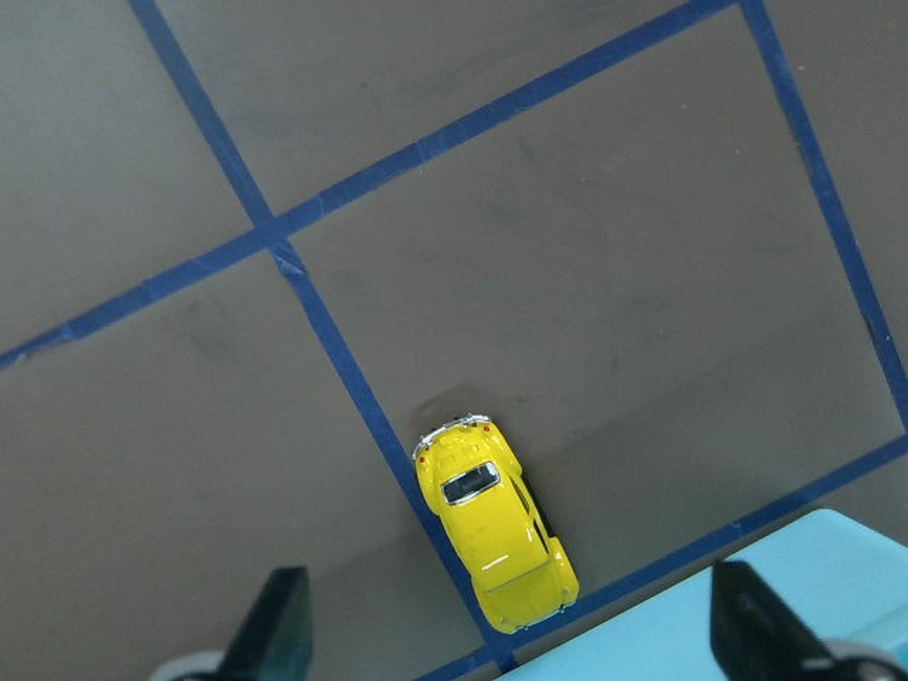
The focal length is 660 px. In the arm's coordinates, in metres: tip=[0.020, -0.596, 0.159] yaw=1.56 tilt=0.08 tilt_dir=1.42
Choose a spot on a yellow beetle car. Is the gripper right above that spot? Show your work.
Yellow beetle car: at (474, 488)
Where the gripper would land: (458, 425)
Offset right in the image ~ 0.005 m
Offset up in the image ~ -0.023 m
Image right, in the arm's axes = (cos(yaw), sin(yaw)) = (cos(1.56), sin(1.56)) = (0.011, 1.000)
Image up, in the arm's axes = (-sin(yaw), cos(yaw)) = (-1.000, 0.011)
Move = offset right * image right + offset up * image up = 0.005 * (0.011, 1.000) + (-0.023) * (-1.000, 0.011) = (0.023, 0.005) m
Target = tip + move = (0.020, -0.596) + (0.023, 0.005) = (0.043, -0.591) m
Distance to move = sqrt(0.023**2 + 0.005**2) = 0.024 m
Lined up (within 0.02 m)? 0.024 >= 0.02, so no
